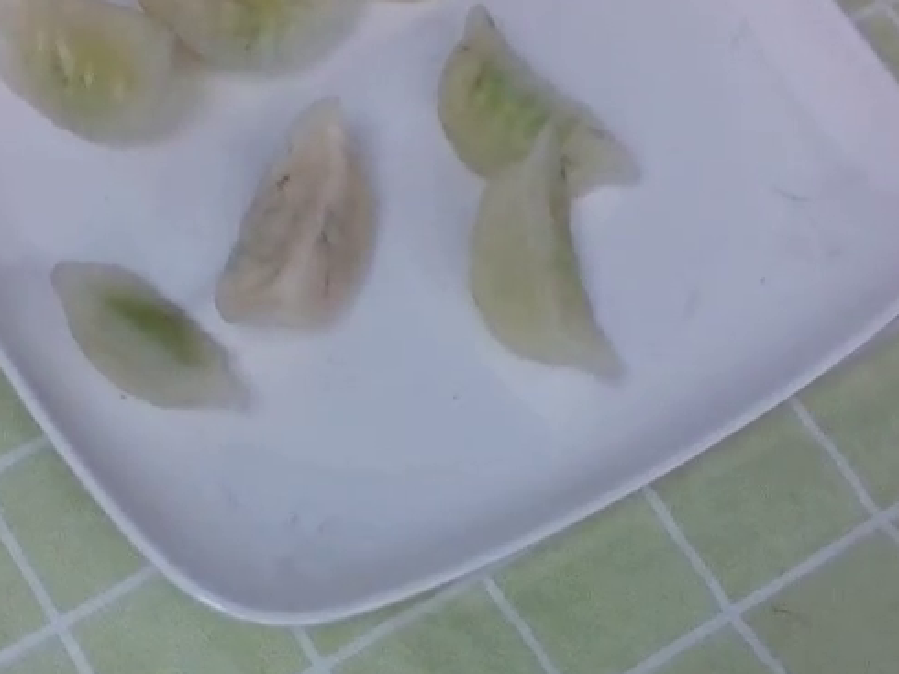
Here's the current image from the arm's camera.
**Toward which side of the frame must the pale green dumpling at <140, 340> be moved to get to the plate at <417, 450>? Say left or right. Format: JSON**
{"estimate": "right"}

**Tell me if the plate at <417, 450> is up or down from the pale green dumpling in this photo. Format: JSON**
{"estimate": "down"}

